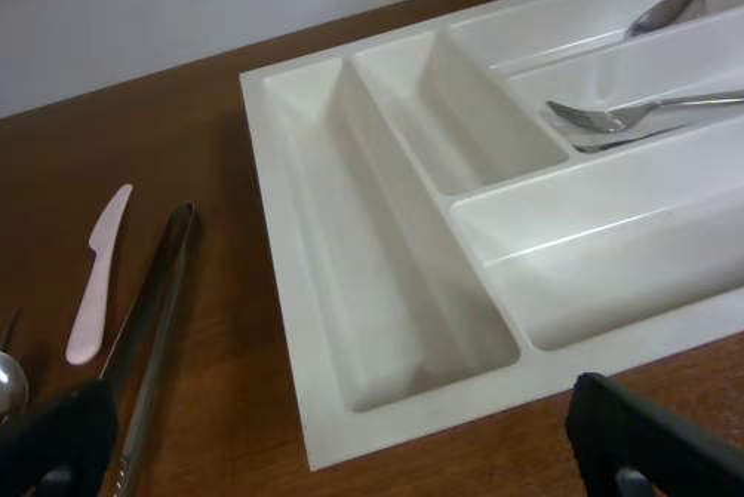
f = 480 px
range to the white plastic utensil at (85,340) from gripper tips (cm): 25.9
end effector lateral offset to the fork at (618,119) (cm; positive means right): +19.8
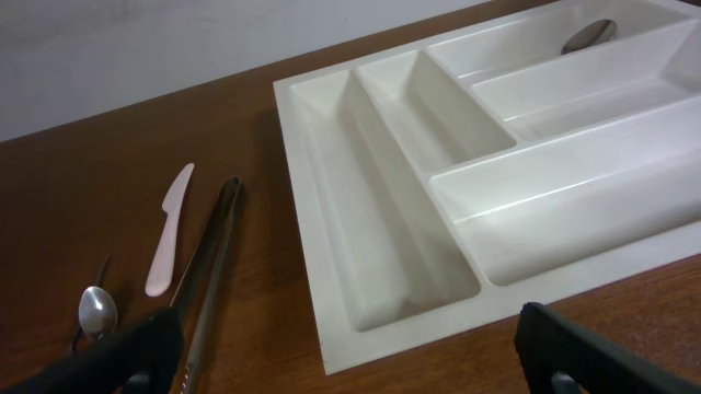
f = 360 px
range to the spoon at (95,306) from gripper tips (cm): 25.5
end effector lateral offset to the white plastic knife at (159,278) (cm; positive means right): -15.9
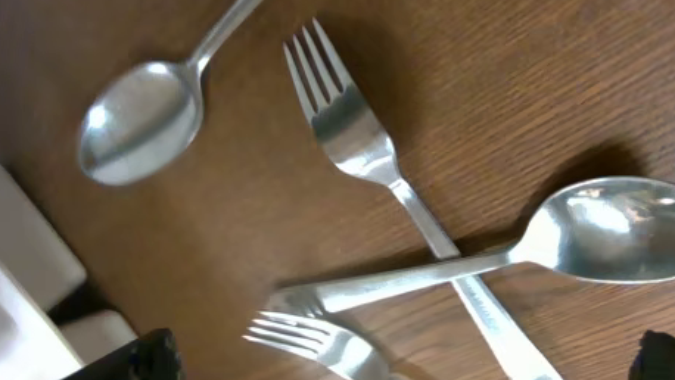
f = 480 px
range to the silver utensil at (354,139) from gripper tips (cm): 10.0
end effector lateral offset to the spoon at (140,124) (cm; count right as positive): -11.6
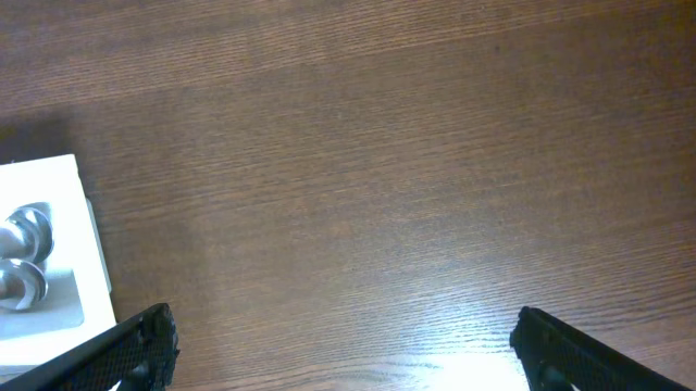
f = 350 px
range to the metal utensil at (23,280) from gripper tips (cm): 27.7
